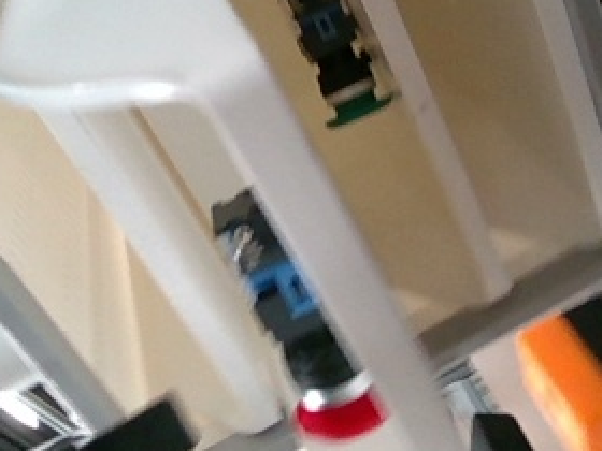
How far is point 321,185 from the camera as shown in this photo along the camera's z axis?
0.153 metres

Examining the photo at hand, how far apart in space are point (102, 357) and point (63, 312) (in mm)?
33

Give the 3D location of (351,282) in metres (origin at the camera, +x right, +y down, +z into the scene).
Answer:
(0.010, 0.011, 0.165)

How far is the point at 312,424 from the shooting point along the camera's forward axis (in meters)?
0.271

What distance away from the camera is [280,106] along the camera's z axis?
0.471 ft

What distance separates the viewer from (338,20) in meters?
0.424

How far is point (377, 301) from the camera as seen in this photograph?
0.169m

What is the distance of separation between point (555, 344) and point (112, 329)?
0.303 m

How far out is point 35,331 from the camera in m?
0.369

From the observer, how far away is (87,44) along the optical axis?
0.185m

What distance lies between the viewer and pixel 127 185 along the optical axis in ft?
1.116

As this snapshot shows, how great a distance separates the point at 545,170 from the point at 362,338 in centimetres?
33.4

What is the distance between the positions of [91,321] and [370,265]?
0.924 feet

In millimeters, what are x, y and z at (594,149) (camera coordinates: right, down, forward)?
(138, -36, 394)

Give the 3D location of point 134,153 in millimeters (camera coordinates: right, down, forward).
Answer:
(-70, -30, 344)

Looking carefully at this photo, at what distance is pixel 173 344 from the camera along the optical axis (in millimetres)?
463

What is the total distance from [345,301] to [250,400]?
0.262 meters

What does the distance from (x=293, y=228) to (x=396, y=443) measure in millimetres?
126
